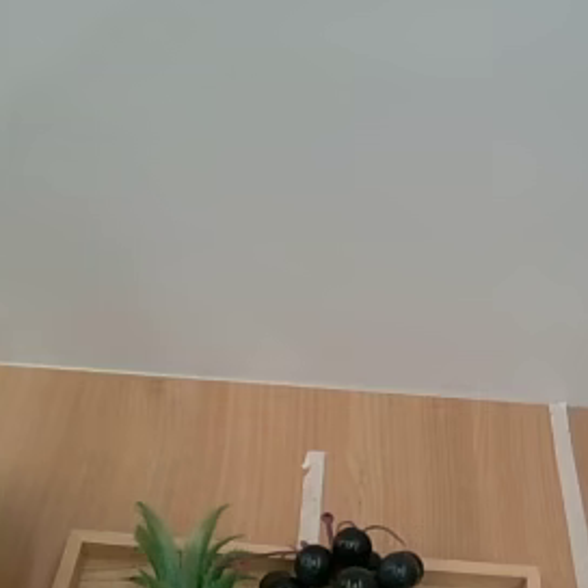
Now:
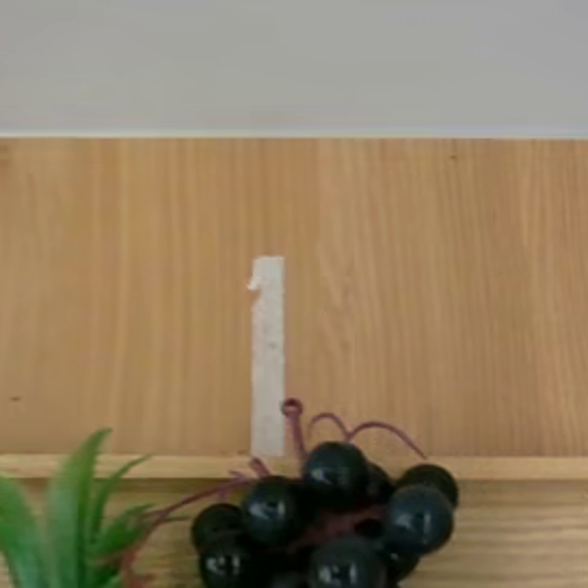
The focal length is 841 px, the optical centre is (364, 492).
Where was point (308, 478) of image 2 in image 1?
[335, 547]
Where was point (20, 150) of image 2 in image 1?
[170, 383]
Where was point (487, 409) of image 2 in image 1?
[447, 544]
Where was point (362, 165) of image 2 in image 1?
[377, 406]
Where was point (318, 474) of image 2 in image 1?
[342, 543]
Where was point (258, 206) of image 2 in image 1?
[311, 423]
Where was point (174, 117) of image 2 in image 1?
[266, 372]
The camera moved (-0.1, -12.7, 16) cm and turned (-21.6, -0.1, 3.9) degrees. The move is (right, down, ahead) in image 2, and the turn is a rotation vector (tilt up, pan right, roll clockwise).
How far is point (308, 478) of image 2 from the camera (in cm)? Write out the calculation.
Same point in image 1: (335, 547)
Lens distortion: small
With the camera's turn undone = (335, 547) rotated by (21.6, 0.1, -3.9) degrees = (328, 223)
Parallax in y = 223 - 478 = -255 px
Pixels from centre = 223 - 492 = -269 px
Depth = (focal length · move down - pixels from centre · move ahead) / parallax = (841 · (-12.7) - (-269) · 16) / (-255) = (-10680.7 - (-4304)) / (-255) = -6376.7 / (-255) = 25.0 cm
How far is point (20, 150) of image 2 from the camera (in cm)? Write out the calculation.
Same point in image 1: (170, 383)
Lens distortion: small
With the camera's turn undone = (170, 383) rotated by (21.6, 0.1, -3.9) degrees = (127, 43)
Parallax in x = 127 - 20 = 107 px
Pixels from centre = 127 - 364 = -237 px
Depth = (focal length · move right - pixels from centre · move ahead) / parallax = (841 · (-0.1) - (-237) · 16) / 107 = (-84.1 - (-3792)) / 107 = 3707.9 / 107 = 34.7 cm
